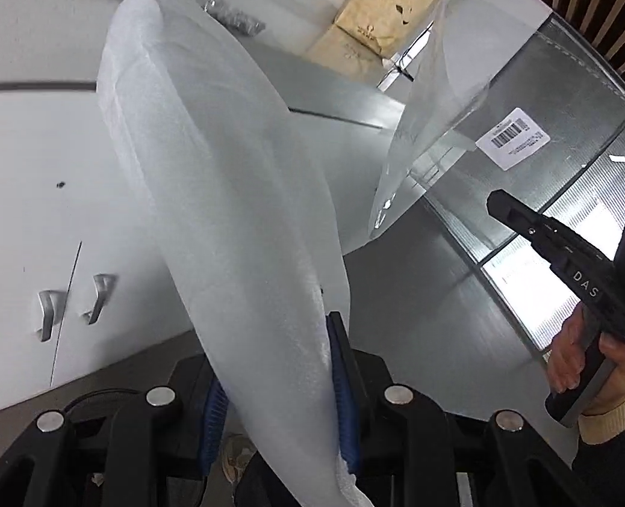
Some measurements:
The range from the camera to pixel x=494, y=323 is 2.67 m.
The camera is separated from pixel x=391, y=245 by 2.28 m.
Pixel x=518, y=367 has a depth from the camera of 2.47 m.
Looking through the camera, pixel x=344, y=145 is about 0.51 m away.
